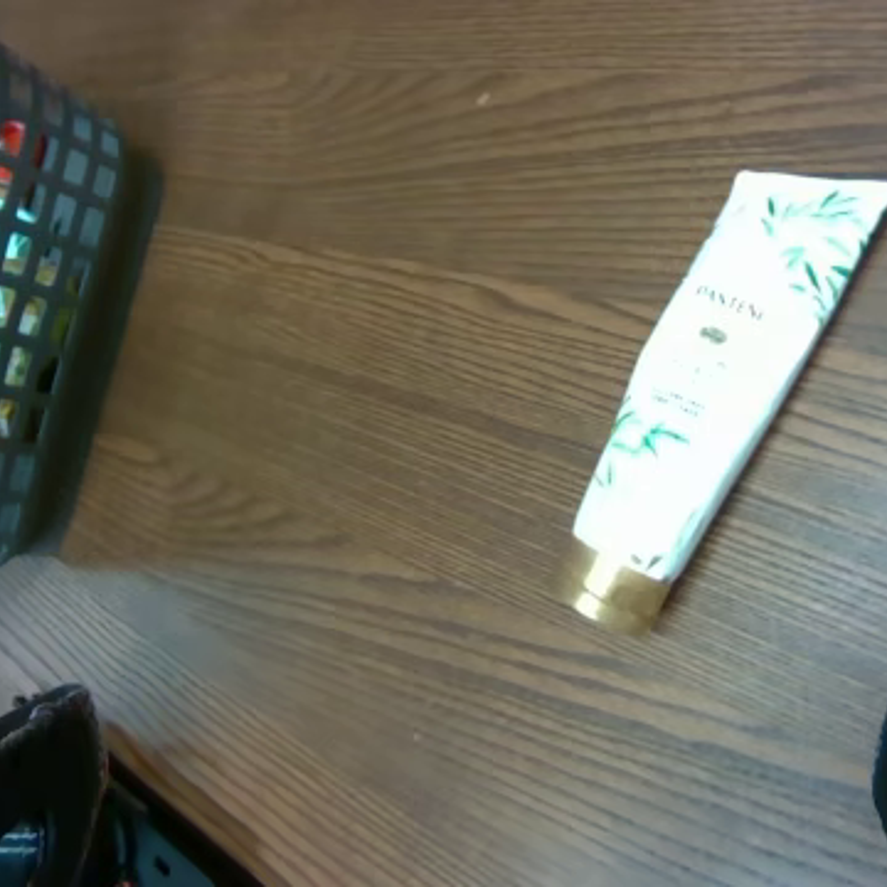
Q: Is the width of the tube at (x=752, y=306) above 1 in?
A: Yes.
Q: What's the distance to the tube at (x=752, y=306) from the camera position?
A: Depth: 13.2 in.
Q: How long is the tube at (x=752, y=306) in reality?
A: I'd say 8.4 in.
